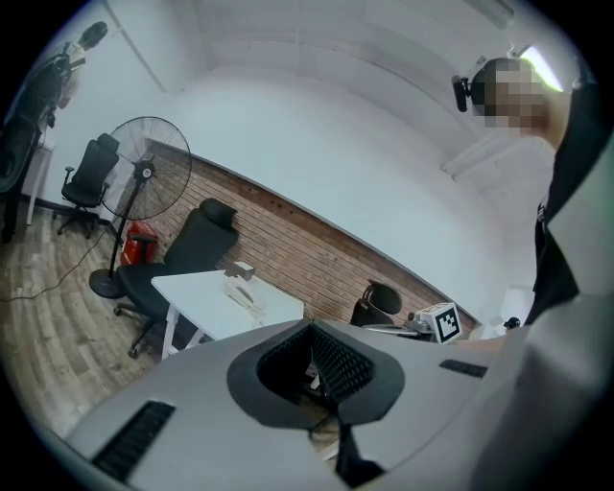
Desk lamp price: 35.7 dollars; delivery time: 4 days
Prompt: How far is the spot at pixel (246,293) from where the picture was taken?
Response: ~60.3 cm

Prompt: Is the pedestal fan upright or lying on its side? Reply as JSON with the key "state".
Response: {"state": "upright"}

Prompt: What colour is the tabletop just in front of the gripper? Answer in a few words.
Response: White

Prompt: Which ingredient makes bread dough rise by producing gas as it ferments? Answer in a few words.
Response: Yeast

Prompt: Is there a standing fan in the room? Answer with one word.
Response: Yes

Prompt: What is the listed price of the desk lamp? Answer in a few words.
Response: 35.7 dollars

